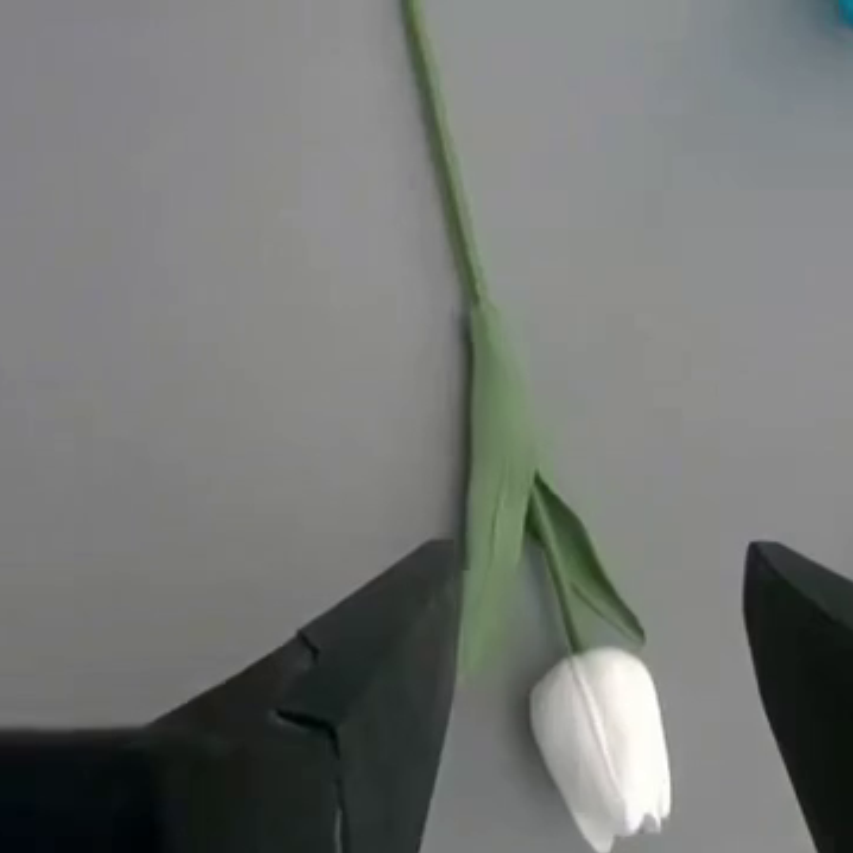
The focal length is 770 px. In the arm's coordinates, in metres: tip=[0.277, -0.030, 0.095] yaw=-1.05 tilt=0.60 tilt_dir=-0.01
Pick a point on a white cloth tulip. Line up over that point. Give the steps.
White cloth tulip: at (599, 733)
Going straight down, the gripper lands at: (450, 554)
Gap right in the picture ≈ 0.033 m
Gap up in the picture ≈ -0.043 m
Picture right, in the arm's axes = (cos(yaw), sin(yaw)) = (cos(-1.05), sin(-1.05)) = (0.498, -0.867)
Picture up, in the arm's axes = (-sin(yaw), cos(yaw)) = (0.867, 0.498)
Move = gap right * picture right + gap up * picture up = 0.033 * (0.498, -0.867) + (-0.043) * (0.867, 0.498) = (-0.021, -0.050) m
New position = tip + move = (0.277, -0.030) + (-0.021, -0.050) = (0.256, -0.080) m
Distance to move = sqrt((-0.021)^2 + (-0.050)^2) = 0.054 m
Lined up already (within 0.02 m)? 0.054 >= 0.02, so no
